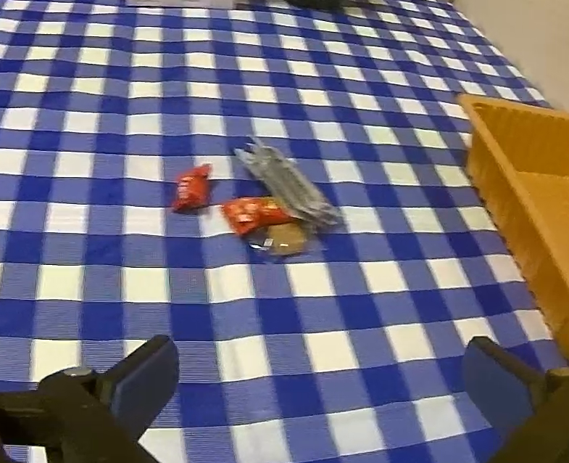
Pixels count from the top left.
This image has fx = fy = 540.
Estimate how far from the lens the small red candy at <192, 187> is. Roughly is fine.
0.39 m
Distance, the surface at <451, 75> to the silver packet at <290, 186>? Roughly is fine.
0.37 m
Would you say the surface at <419, 203> sits under 0.6 m away from the camera?
yes
how far between the small red candy at <192, 187> and the orange plastic tray at <511, 182>
Roughly is fine.
0.24 m
Tell me which of the surface at <23, 292> and the silver packet at <290, 186> is more distant from the lens.
the silver packet at <290, 186>
what depth is the orange plastic tray at <511, 182> at
Roughly is fine.
0.39 m
